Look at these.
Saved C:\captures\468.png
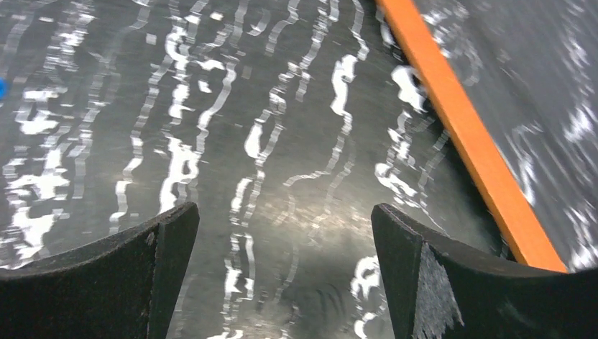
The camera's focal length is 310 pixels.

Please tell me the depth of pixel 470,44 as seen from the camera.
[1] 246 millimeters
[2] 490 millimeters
1
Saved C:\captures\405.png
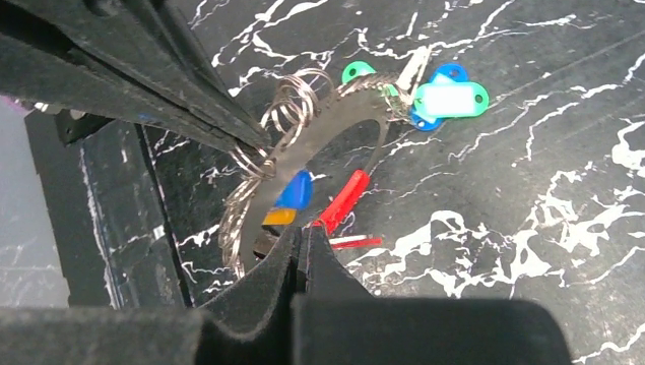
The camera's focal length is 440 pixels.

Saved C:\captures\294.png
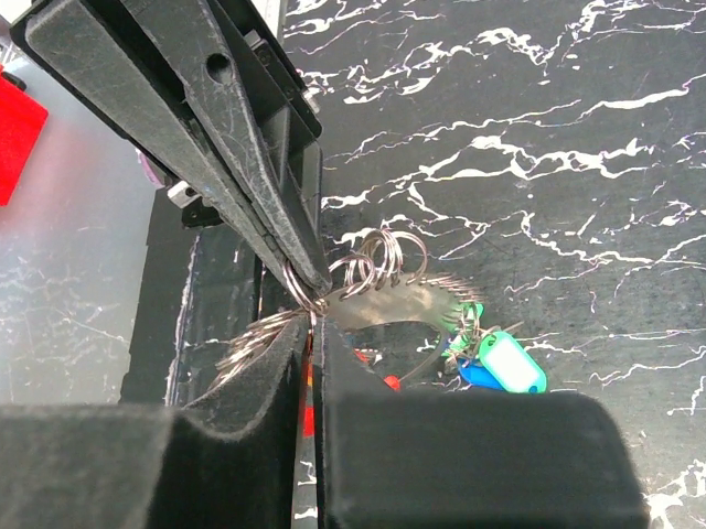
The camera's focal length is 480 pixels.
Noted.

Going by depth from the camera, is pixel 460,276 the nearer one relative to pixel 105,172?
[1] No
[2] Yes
2
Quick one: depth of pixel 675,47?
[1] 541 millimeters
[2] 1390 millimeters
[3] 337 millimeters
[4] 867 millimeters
3
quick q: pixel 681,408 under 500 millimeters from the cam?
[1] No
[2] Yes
2
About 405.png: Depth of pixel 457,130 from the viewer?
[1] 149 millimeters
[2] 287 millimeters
2
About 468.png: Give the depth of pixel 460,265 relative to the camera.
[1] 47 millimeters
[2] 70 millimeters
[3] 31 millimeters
2
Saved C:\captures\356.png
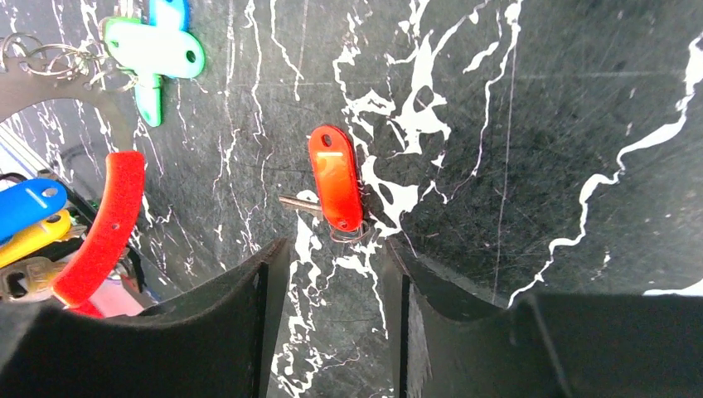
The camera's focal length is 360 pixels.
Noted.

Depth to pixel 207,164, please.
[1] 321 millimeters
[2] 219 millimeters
2
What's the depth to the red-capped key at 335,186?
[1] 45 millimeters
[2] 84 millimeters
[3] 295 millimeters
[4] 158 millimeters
4
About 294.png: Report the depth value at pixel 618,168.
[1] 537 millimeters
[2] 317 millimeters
2
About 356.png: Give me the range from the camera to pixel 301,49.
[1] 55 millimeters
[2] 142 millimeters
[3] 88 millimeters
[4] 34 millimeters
2
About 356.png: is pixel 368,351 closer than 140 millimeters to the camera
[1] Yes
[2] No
2
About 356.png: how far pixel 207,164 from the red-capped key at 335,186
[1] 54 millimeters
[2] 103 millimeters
2
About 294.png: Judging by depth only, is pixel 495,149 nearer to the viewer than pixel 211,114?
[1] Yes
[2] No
2
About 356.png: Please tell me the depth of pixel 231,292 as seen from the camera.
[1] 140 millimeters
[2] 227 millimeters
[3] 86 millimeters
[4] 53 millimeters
3
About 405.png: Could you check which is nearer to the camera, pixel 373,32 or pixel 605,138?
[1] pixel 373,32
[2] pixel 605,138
2
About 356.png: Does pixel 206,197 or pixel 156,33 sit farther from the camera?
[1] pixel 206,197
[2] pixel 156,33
1
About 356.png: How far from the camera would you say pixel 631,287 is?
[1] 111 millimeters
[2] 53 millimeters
1
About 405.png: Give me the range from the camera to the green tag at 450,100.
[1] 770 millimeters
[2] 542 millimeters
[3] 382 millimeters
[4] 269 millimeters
4
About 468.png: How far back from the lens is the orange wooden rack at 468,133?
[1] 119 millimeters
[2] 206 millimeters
2
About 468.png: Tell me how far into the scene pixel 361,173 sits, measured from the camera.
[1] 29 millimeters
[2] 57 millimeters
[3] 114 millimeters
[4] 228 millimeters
4
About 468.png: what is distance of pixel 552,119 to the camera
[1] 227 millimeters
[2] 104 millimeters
1
